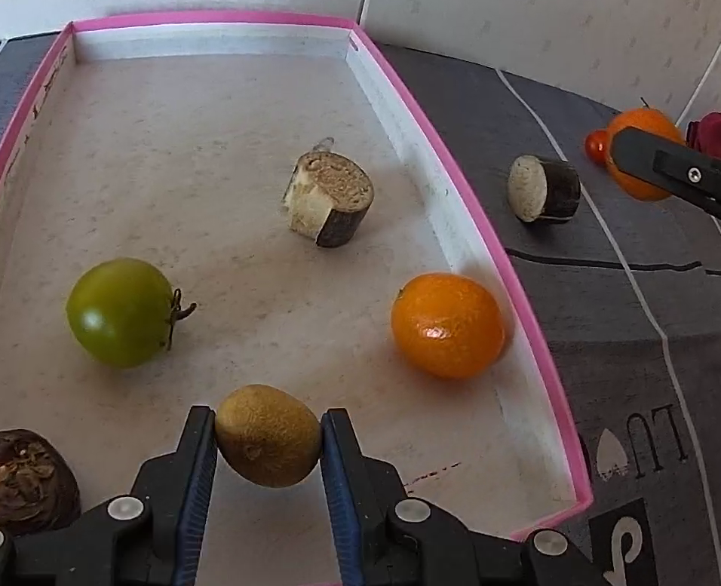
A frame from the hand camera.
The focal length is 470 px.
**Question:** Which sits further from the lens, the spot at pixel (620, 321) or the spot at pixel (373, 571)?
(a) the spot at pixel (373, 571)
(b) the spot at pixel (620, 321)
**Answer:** (b) the spot at pixel (620, 321)

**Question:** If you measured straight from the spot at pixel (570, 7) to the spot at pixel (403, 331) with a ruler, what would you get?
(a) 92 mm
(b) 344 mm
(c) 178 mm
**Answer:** (b) 344 mm

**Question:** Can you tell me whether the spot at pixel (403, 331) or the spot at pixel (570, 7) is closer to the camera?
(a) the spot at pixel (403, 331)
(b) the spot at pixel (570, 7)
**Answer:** (a) the spot at pixel (403, 331)

